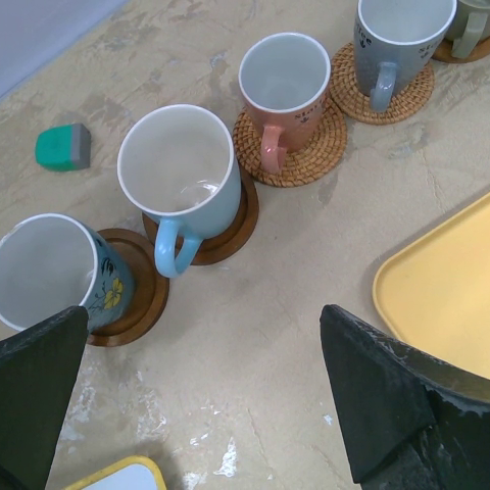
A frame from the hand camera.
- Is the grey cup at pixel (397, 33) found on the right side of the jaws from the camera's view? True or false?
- True.
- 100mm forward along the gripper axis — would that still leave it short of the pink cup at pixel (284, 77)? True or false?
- True.
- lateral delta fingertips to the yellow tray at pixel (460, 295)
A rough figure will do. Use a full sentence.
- The left/right gap between the gripper fingers and the yellow tray at pixel (460, 295) measures 200mm right.
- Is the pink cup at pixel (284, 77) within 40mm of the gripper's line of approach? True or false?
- False.
